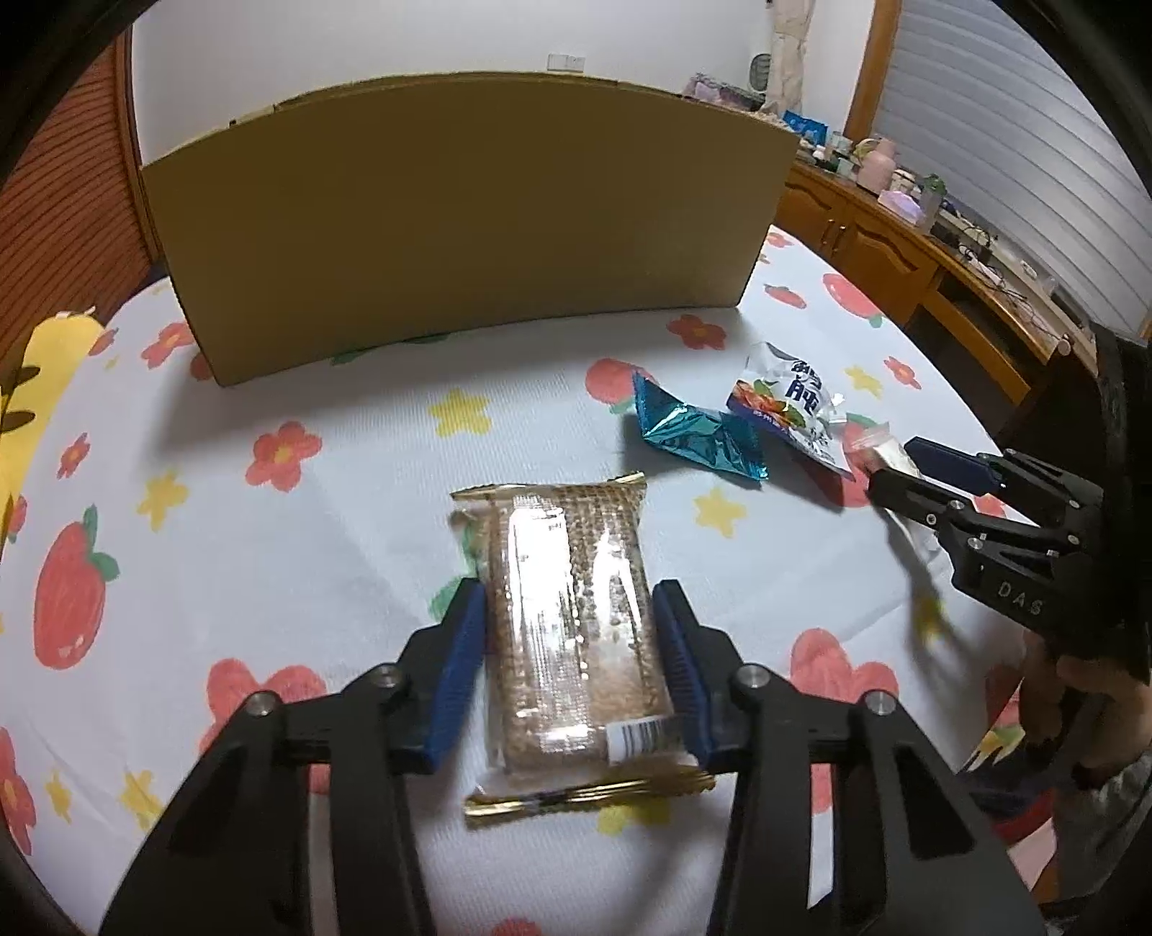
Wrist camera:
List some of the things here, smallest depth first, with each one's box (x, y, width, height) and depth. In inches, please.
- brown cardboard box: [143, 73, 654, 311]; 5.1 in
- teal foil candy: [633, 372, 135, 110]; 6.4 in
- pink bottle: [857, 139, 39, 56]; 39.2 in
- wooden cabinet: [824, 207, 113, 119]; 39.4 in
- wooden cabinet: [775, 171, 72, 84]; 45.9 in

